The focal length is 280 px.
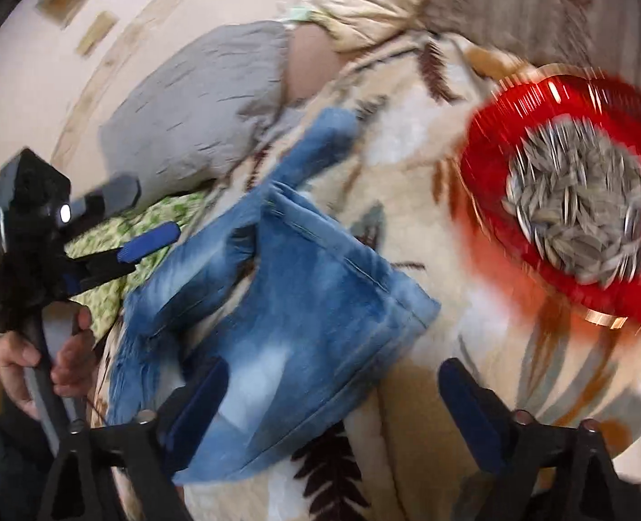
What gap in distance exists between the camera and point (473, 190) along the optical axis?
0.139 m

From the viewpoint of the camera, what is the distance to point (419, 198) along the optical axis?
8.39 inches

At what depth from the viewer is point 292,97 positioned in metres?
0.556

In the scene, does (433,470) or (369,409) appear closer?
(433,470)

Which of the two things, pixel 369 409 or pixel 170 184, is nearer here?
pixel 369 409

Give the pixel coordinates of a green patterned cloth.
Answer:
(152,222)

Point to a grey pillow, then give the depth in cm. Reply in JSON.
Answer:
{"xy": [200, 109], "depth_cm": 46.0}

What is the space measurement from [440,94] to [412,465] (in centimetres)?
36.2

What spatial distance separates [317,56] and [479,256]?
1.923ft

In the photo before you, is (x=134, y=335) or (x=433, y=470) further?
(x=134, y=335)

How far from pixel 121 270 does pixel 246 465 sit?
0.182 meters

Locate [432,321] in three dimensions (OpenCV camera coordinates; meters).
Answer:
(0.068, 0.037, 0.157)

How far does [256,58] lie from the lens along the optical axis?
1.504ft

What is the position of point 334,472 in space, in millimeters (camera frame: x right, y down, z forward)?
(7, 133, 138)

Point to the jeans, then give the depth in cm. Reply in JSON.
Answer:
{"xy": [290, 286], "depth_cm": 20.8}

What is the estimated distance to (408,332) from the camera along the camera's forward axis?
5.51 inches

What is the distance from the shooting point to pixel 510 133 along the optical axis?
0.157m

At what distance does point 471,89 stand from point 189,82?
536 mm

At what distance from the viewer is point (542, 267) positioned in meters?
0.113

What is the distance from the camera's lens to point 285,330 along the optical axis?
0.699 feet
